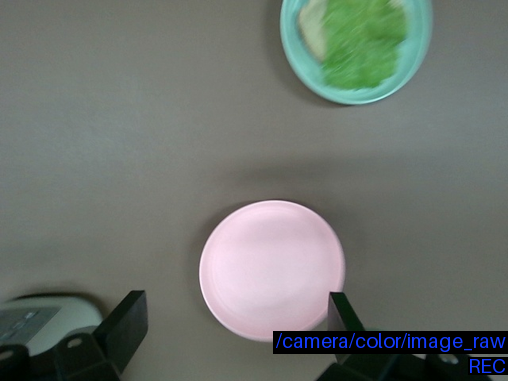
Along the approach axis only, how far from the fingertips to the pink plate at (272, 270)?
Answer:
The approach depth from the fingertips to the pink plate at (272, 270) is about 11 in.
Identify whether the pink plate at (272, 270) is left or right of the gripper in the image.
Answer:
In the photo, the pink plate at (272, 270) is found to the right of the gripper.
